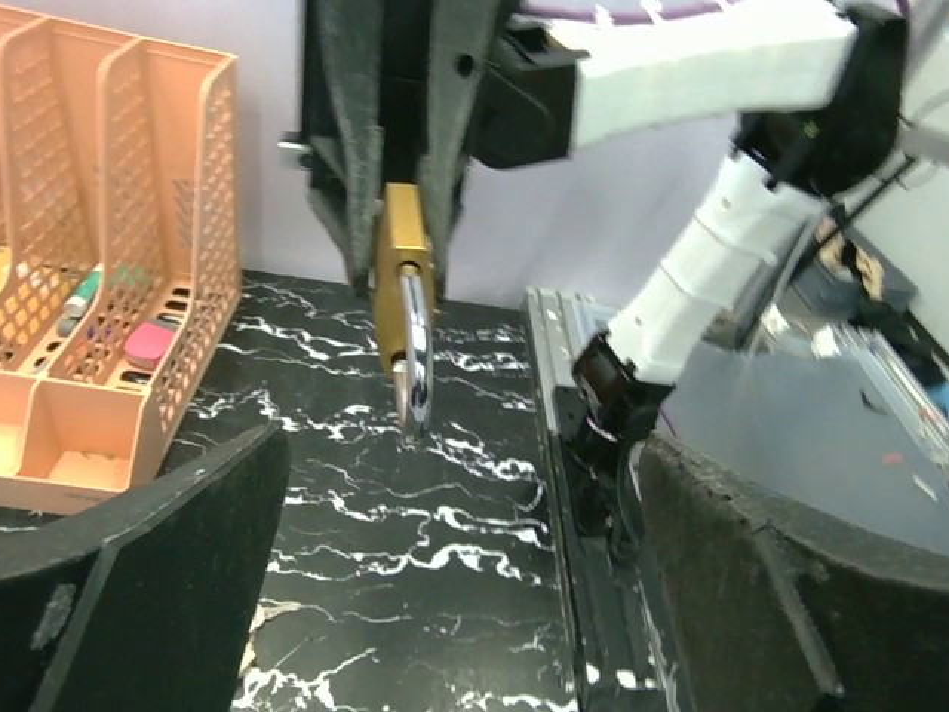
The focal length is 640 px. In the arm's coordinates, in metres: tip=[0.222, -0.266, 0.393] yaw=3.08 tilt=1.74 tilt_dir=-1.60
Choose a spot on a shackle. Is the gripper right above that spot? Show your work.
Shackle: at (409, 364)
Going straight down, the gripper lands: below the picture
Offset right in the picture ≈ -0.012 m
Offset up in the picture ≈ 0.034 m
Picture right, in the arm's axes = (cos(yaw), sin(yaw)) = (cos(3.08), sin(3.08)) = (-0.998, 0.062)
Picture up, in the arm's axes = (-sin(yaw), cos(yaw)) = (-0.062, -0.998)
Move = offset right × picture right + offset up × picture up = -0.012 × (-0.998, 0.062) + 0.034 × (-0.062, -0.998) = (0.010, -0.035) m
Goal = tip + move = (0.222, -0.266) + (0.010, -0.035) = (0.232, -0.301) m
Distance to move = √(0.010² + (-0.035)²) = 0.036 m
Lined up (within 0.02 m)? 0.036 ≥ 0.02, so no
